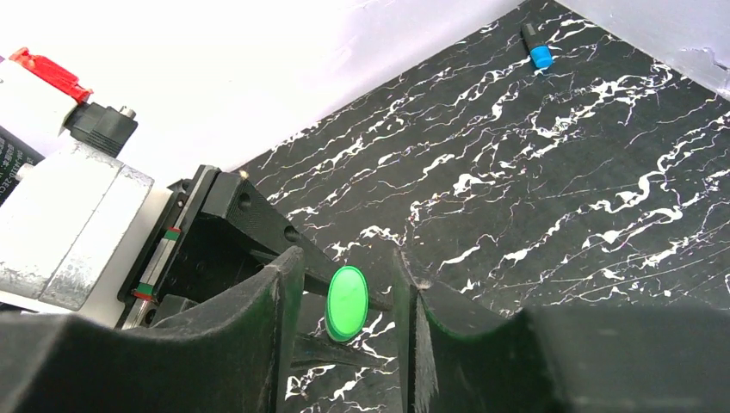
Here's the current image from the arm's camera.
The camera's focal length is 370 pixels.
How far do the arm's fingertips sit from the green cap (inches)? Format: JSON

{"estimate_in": 1.2}

